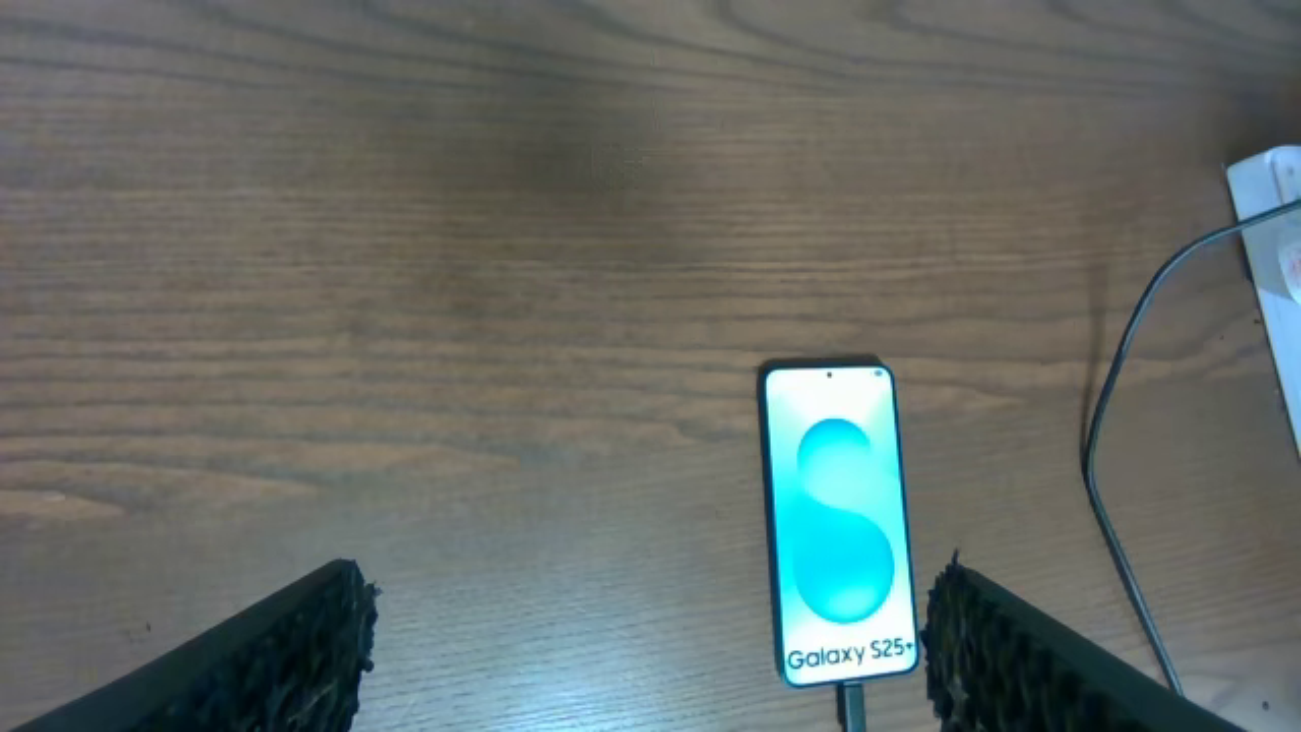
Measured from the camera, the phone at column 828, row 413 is 339 millimetres away.
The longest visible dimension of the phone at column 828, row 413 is 157 millimetres.
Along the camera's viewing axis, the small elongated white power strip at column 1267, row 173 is 422 millimetres out.
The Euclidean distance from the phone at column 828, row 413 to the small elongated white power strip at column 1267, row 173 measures 350 millimetres.
